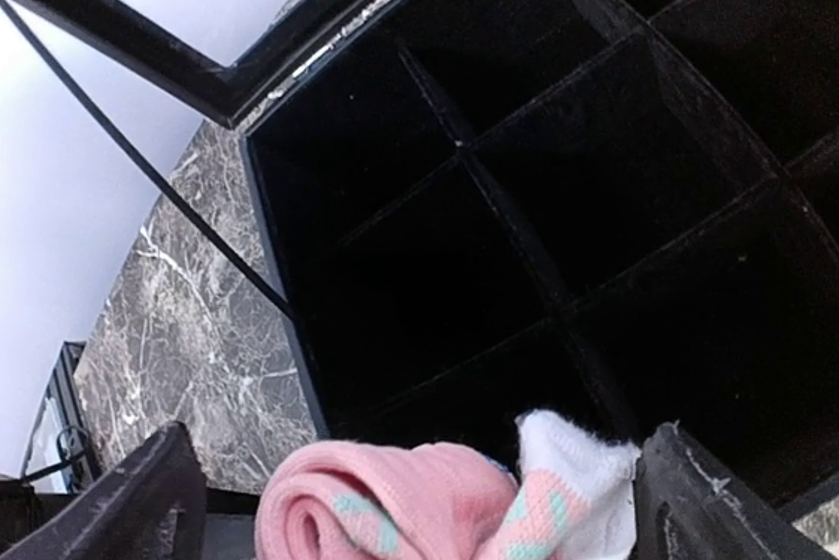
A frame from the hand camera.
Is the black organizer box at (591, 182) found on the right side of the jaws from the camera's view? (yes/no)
yes
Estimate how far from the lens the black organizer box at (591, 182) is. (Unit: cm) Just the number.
21.6
